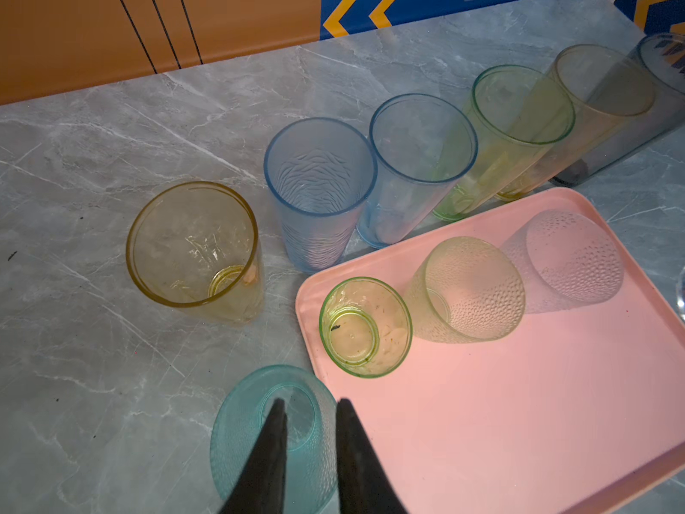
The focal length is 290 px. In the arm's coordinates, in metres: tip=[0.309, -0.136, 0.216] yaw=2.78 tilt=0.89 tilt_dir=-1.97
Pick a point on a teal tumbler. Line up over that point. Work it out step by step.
Teal tumbler: pixel (236, 444)
Going straight down, the gripper lands at: (308, 404)
Error right in the picture ≈ -0.042 m
Error up in the picture ≈ -0.020 m
Picture right, in the arm's axes = (cos(yaw), sin(yaw)) = (cos(2.78), sin(2.78)) = (-0.935, 0.354)
Picture up, in the arm's axes = (-sin(yaw), cos(yaw)) = (-0.354, -0.935)
Move = error right × picture right + error up × picture up = -0.042 × (-0.935, 0.354) + (-0.020) × (-0.354, -0.935) = (0.046, 0.004) m
Target = tip + move = (0.309, -0.136) + (0.046, 0.004) = (0.355, -0.132) m
Length of the move = √(0.046² + 0.004²) = 0.046 m
Lined up before the move (within 0.02 m)? 0.046 ≥ 0.02, so no
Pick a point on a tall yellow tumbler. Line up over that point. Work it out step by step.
Tall yellow tumbler: pixel (606, 80)
Going straight down, the gripper lands at: (308, 404)
Error right in the picture ≈ 0.279 m
Error up in the picture ≈ 0.255 m
Picture right, in the arm's axes = (cos(yaw), sin(yaw)) = (cos(2.78), sin(2.78)) = (-0.935, 0.354)
Picture up, in the arm's axes = (-sin(yaw), cos(yaw)) = (-0.354, -0.935)
Move = error right × picture right + error up × picture up = 0.279 × (-0.935, 0.354) + 0.255 × (-0.354, -0.935) = (-0.351, -0.140) m
Target = tip + move = (0.309, -0.136) + (-0.351, -0.140) = (-0.042, -0.276) m
Length of the move = √((-0.351)² + (-0.140)²) = 0.378 m
Lined up before the move (within 0.02 m)? 0.378 ≥ 0.02, so no
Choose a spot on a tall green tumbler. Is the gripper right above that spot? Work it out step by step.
Tall green tumbler: pixel (522, 103)
Going straight down, the gripper lands at: (308, 404)
Error right in the picture ≈ 0.197 m
Error up in the picture ≈ 0.232 m
Picture right, in the arm's axes = (cos(yaw), sin(yaw)) = (cos(2.78), sin(2.78)) = (-0.935, 0.354)
Picture up, in the arm's axes = (-sin(yaw), cos(yaw)) = (-0.354, -0.935)
Move = error right × picture right + error up × picture up = 0.197 × (-0.935, 0.354) + 0.232 × (-0.354, -0.935) = (-0.266, -0.147) m
Target = tip + move = (0.309, -0.136) + (-0.266, -0.147) = (0.043, -0.283) m
Length of the move = √((-0.266)² + (-0.147)²) = 0.304 m
Lined up (within 0.02 m)? 0.304 ≥ 0.02, so no
